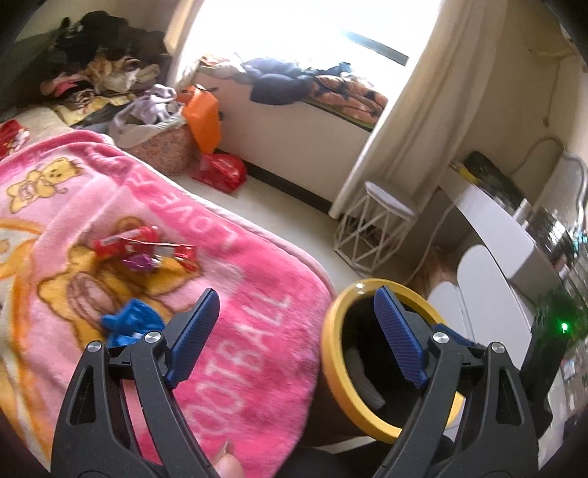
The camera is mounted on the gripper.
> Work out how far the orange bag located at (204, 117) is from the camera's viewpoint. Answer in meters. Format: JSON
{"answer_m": 1.199}
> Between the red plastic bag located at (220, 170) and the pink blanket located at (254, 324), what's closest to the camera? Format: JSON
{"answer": "pink blanket"}
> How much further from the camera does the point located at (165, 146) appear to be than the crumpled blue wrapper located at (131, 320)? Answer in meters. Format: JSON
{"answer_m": 0.957}
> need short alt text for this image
Robot gripper over a bed in a cluttered, sunlit bedroom.
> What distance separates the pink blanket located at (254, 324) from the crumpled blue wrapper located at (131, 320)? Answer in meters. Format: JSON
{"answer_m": 0.141}
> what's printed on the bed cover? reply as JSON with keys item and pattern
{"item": "bed cover", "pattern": "cartoon bears"}
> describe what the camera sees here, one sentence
A gripper reaches over a bed with a pink bear-print blanket holding a few small wrappers, with a yellow-rimmed round container beside it and a cluttered room with clothes piled up behind.
